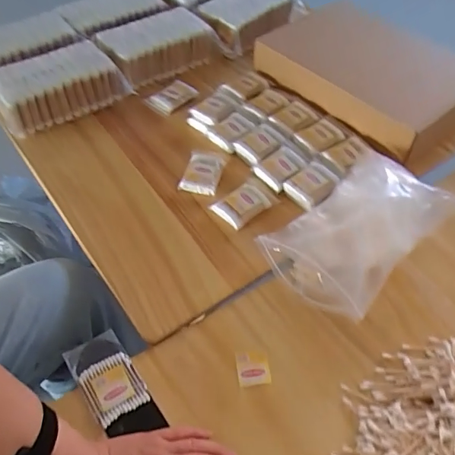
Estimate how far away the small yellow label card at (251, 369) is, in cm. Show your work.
Edge pixels: (236, 370), (270, 370)
Actual size ≈ 4.1 cm
Apparent size = 270 − 236 = 34 px
Focal length ≈ 450 px
Depth = focal length × actual size / apparent size = 450 × 4.1 / 34 = 54.3 cm
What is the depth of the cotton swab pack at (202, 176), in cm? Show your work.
Edge pixels: (210, 151), (195, 193)
Actual size ≈ 7.2 cm
Apparent size = √((210 − 195)² + (193 − 151)²) = 45 px
Depth = focal length × actual size / apparent size = 450 × 7.2 / 45 = 72.0 cm
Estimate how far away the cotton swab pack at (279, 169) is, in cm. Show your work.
Edge pixels: (293, 151), (264, 182)
Actual size ≈ 6.8 cm
Apparent size = √((293 − 264)² + (182 − 151)²) = 42 px
Depth = focal length × actual size / apparent size = 450 × 6.8 / 42 = 72.9 cm
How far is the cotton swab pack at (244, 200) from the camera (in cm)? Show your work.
Edge pixels: (222, 219), (268, 187)
Actual size ≈ 8.5 cm
Apparent size = √((268 − 222)² + (219 − 187)²) = 56 px
Depth = focal length × actual size / apparent size = 450 × 8.5 / 56 = 68.3 cm
